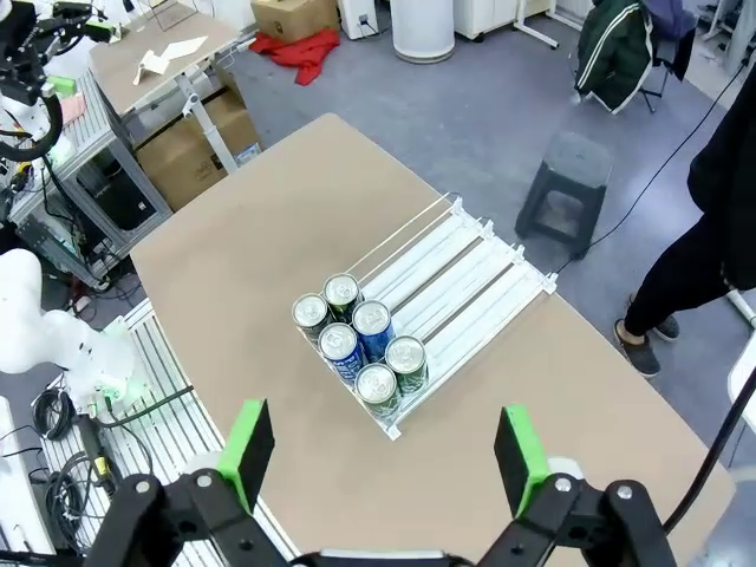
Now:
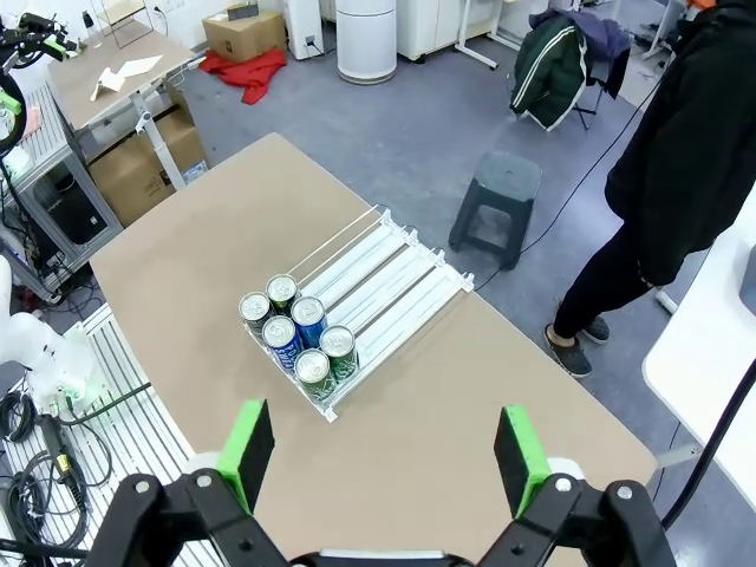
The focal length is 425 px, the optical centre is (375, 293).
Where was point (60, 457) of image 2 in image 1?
[98, 460]
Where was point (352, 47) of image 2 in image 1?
[408, 26]
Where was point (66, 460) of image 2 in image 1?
[104, 463]
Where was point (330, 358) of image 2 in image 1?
[396, 374]
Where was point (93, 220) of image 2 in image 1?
[142, 205]
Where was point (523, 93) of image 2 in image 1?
[588, 74]
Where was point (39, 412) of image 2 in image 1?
[77, 412]
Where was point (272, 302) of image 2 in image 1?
[330, 306]
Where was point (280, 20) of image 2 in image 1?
[331, 0]
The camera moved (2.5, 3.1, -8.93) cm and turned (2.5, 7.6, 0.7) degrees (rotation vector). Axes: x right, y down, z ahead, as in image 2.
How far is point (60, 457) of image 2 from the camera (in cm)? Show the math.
In image 1: (98, 460)
Lens distortion: too large to triangulate
Depth by eye: about 72.7 cm
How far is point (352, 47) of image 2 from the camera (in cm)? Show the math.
In image 1: (408, 26)
Lens distortion: too large to triangulate
Depth by eye: about 229.3 cm
